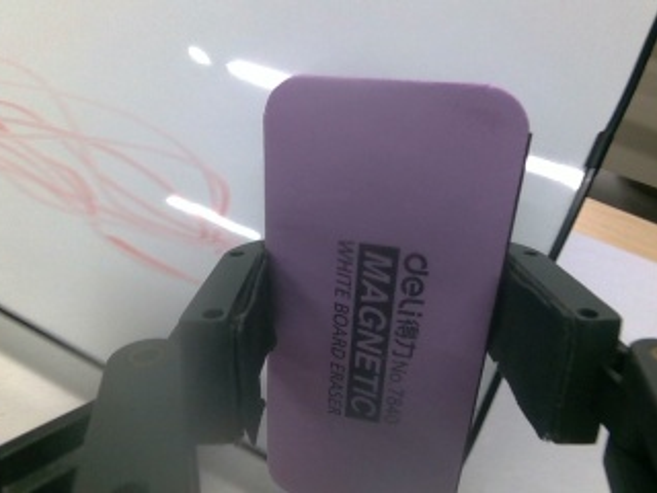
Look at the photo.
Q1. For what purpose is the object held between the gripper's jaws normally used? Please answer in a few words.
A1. Wiping marks off a whiteboard

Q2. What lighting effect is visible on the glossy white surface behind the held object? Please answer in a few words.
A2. Bright reflections of lights

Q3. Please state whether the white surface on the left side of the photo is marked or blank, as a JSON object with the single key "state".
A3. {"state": "marked"}

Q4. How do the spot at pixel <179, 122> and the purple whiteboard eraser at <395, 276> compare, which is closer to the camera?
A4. the purple whiteboard eraser at <395, 276>

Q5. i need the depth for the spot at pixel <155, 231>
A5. approx. 17.2 cm

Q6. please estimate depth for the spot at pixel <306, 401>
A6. approx. 9.5 cm

